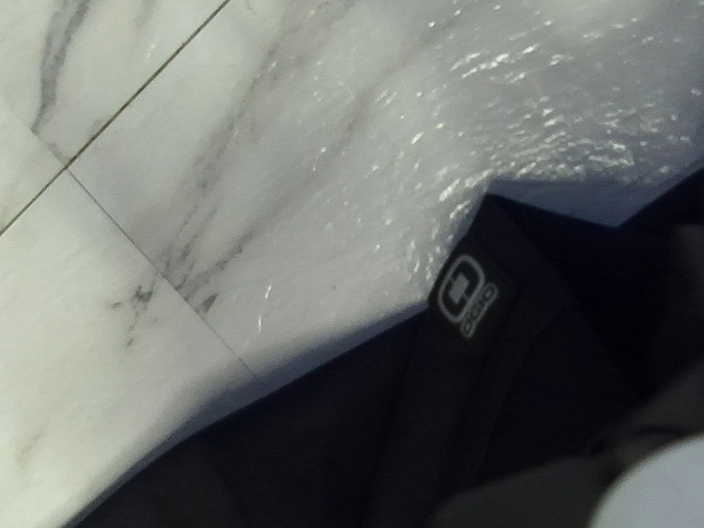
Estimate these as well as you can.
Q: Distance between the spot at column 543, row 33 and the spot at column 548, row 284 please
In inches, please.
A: 2 in.
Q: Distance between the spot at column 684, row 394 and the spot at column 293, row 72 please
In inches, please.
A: 6 in.
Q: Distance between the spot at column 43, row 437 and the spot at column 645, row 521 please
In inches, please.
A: 11 in.
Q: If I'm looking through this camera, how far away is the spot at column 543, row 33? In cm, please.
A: 20 cm.
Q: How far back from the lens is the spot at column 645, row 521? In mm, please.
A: 70 mm.
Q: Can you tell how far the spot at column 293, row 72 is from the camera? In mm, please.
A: 231 mm.
